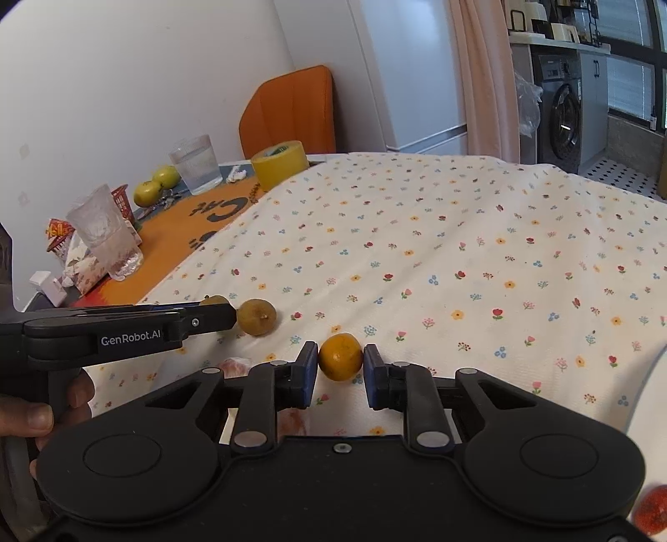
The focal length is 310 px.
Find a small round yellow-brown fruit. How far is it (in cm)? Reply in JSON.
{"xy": [255, 317], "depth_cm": 20.6}
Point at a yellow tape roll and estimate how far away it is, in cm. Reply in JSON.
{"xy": [281, 160], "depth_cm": 39.6}
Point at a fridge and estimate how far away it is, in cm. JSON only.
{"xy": [390, 55], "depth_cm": 68.1}
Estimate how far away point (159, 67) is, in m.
0.79
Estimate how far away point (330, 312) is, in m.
0.21
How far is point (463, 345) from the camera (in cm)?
16.7
